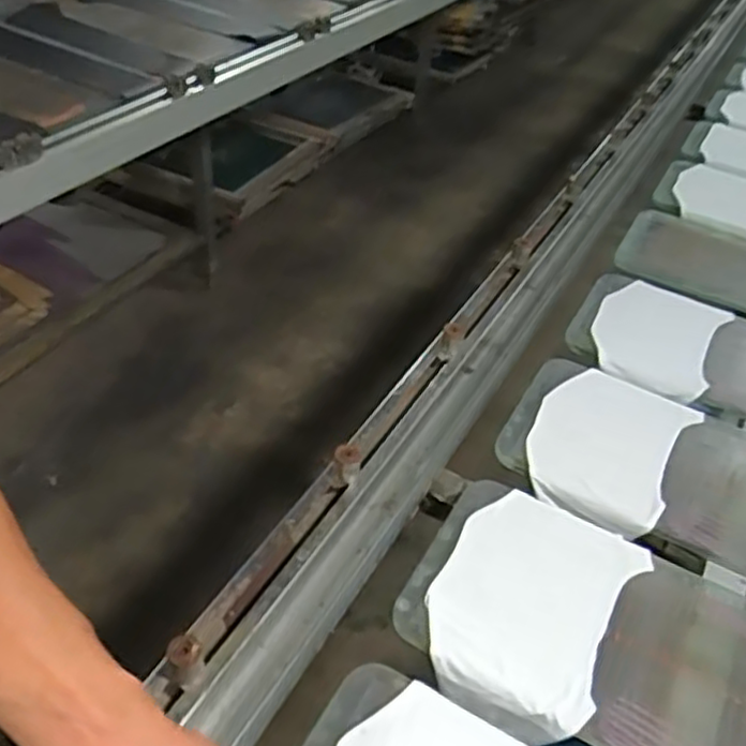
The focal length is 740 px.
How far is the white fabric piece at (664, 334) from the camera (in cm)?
97.8
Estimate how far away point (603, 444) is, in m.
0.82
